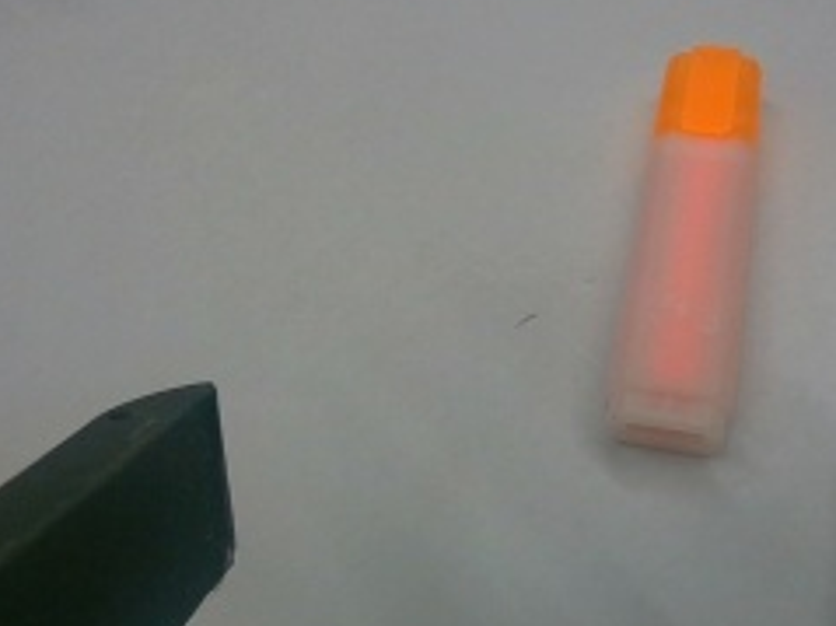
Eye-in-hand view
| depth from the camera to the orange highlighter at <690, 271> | 16 centimeters. |
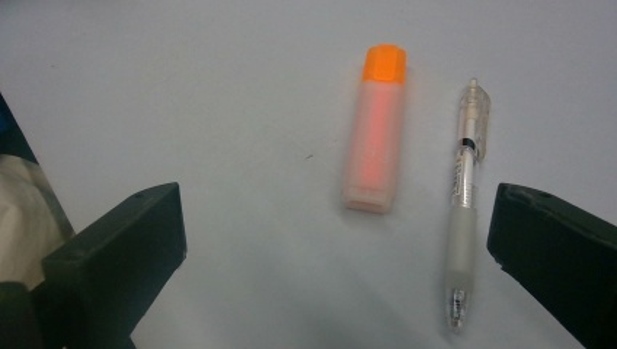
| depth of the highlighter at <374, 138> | 16 centimeters. |
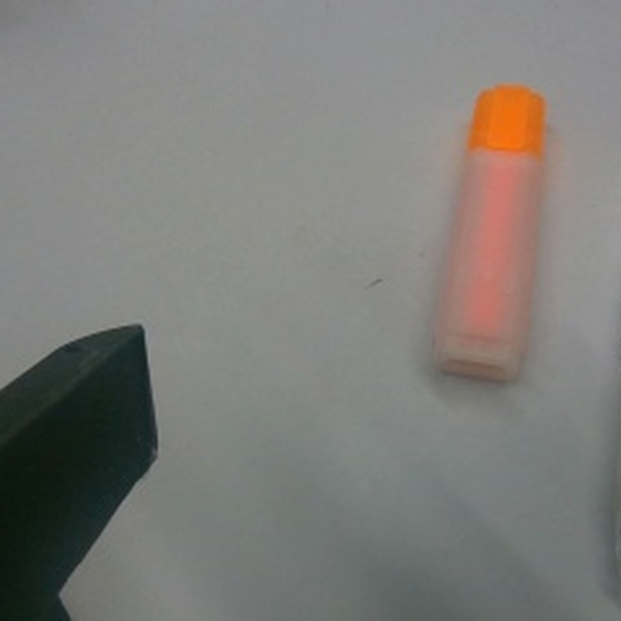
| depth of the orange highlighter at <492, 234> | 17 centimeters. |
